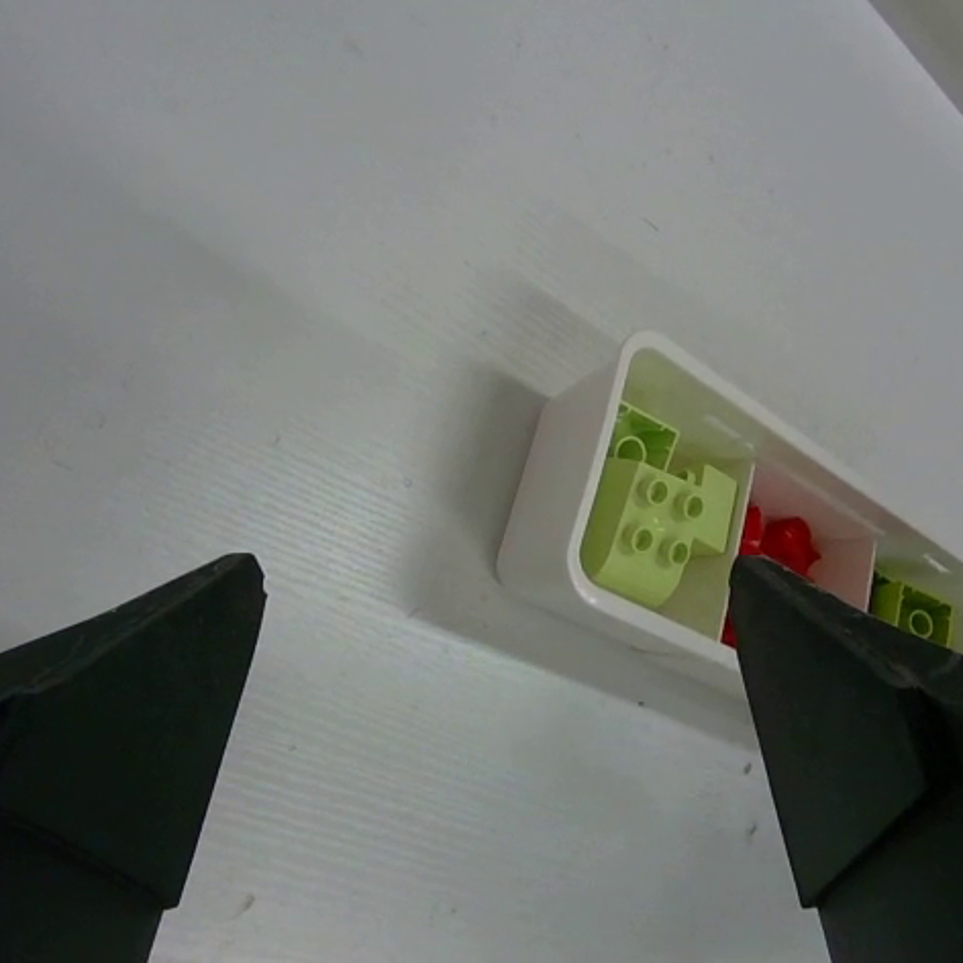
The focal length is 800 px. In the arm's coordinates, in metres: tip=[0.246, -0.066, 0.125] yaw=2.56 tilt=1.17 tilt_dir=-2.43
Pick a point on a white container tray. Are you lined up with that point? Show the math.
White container tray: pixel (784, 474)
Going straight down, the gripper lands at: (300, 603)
Offset right in the image ≈ 0.186 m
Offset up in the image ≈ 0.054 m
Image right, in the arm's axes = (cos(yaw), sin(yaw)) = (cos(2.56), sin(2.56)) = (-0.836, 0.549)
Image up, in the arm's axes = (-sin(yaw), cos(yaw)) = (-0.549, -0.836)
Move = offset right * image right + offset up * image up = 0.186 * (-0.836, 0.549) + 0.054 * (-0.549, -0.836) = (-0.185, 0.057) m
Target = tip + move = (0.246, -0.066) + (-0.185, 0.057) = (0.061, -0.009) m
Distance to move = sqrt((-0.185)^2 + 0.057^2) = 0.194 m
Lined up (within 0.02 m)? 0.194 >= 0.02, so no
